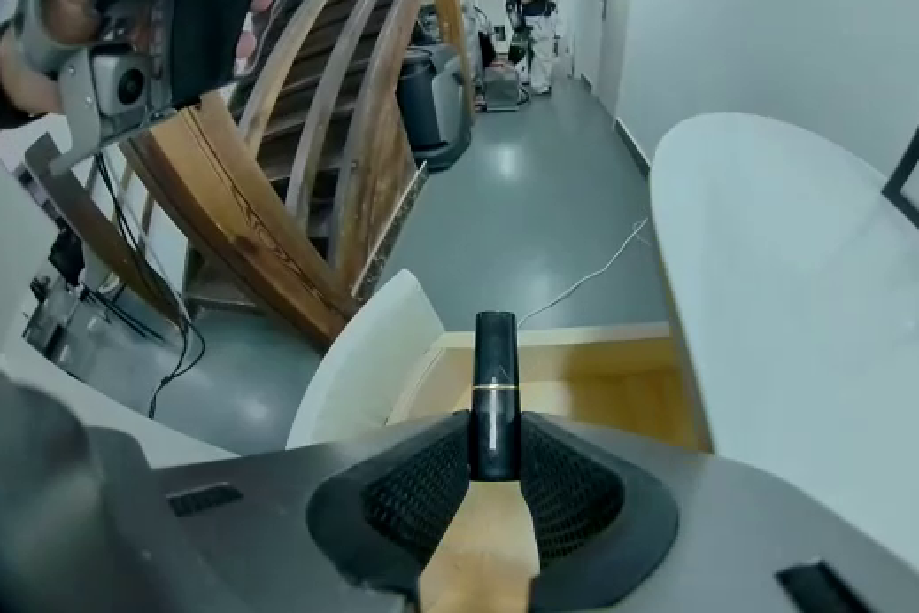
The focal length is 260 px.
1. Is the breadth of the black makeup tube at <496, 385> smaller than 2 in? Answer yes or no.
Yes
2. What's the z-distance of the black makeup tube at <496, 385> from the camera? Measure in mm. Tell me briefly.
Measured from the camera, the black makeup tube at <496, 385> is 115 mm away.
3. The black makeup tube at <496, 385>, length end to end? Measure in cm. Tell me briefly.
The maximum extent of the black makeup tube at <496, 385> is roughly 7.7 cm.
